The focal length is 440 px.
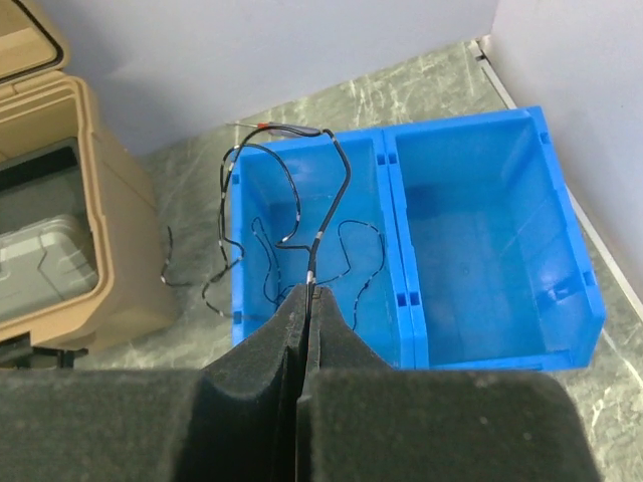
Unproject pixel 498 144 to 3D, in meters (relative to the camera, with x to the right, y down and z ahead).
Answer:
(0.182, -0.100, 0.444)

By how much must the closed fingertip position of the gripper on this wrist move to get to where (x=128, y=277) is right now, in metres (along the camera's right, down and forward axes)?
(-0.169, 0.015, 0.240)

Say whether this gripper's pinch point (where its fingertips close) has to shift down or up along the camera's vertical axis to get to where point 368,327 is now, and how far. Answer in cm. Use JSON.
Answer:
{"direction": "down", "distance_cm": 7.5}

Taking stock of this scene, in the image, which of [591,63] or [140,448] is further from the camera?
[591,63]

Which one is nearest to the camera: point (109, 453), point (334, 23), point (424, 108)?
point (109, 453)

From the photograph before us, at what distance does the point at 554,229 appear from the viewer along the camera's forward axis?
389 mm

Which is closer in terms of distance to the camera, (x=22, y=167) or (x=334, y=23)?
(x=22, y=167)

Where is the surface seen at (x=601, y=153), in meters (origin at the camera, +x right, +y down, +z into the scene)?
(0.303, -0.095, 0.463)

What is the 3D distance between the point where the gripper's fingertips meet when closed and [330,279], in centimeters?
34.1

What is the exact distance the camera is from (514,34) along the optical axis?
537mm

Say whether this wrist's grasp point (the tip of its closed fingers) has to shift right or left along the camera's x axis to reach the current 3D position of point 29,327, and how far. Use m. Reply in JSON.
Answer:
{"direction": "left", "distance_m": 0.216}

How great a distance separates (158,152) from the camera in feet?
1.922

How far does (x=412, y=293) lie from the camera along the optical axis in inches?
14.36

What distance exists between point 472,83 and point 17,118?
51.7 centimetres

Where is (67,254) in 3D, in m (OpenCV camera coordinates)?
(-0.231, 0.012, 0.399)

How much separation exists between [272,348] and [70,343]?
0.337 metres

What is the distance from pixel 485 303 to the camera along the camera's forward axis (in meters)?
0.461

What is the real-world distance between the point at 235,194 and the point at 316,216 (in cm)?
12.7

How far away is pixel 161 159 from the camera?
0.581 m

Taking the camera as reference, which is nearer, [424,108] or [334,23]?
[334,23]

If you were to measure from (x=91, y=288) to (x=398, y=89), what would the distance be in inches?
17.02

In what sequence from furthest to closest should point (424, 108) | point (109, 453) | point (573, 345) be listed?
point (424, 108)
point (573, 345)
point (109, 453)

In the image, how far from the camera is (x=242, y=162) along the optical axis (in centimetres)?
43.8

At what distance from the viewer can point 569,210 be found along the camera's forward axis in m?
0.370

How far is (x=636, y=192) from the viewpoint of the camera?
1.429ft

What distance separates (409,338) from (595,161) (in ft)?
1.028

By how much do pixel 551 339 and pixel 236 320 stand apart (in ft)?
0.995
